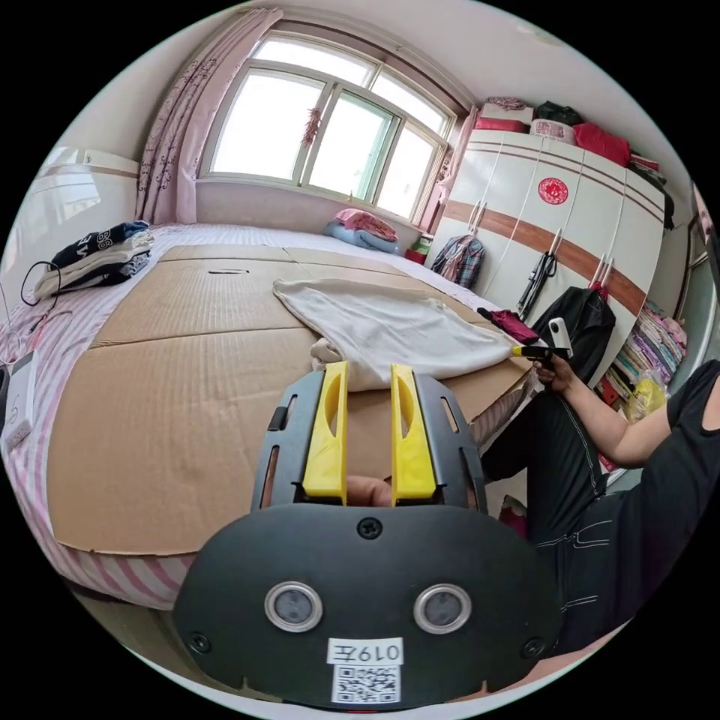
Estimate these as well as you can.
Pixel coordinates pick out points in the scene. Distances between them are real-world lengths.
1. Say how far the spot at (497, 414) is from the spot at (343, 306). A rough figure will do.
25 inches
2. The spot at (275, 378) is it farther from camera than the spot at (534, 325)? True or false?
false
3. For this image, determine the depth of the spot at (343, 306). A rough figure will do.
27 inches
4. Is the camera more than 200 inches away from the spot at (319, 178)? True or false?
false
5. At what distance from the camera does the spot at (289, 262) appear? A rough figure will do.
41 inches
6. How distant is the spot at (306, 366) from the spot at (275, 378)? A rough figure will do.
3 inches
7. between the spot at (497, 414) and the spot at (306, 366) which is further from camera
the spot at (497, 414)
